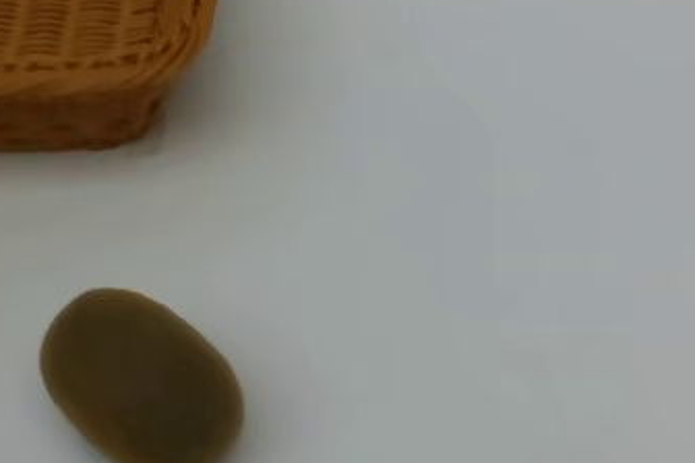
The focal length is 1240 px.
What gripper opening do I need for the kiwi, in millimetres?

54 millimetres

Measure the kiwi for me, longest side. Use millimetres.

82 millimetres

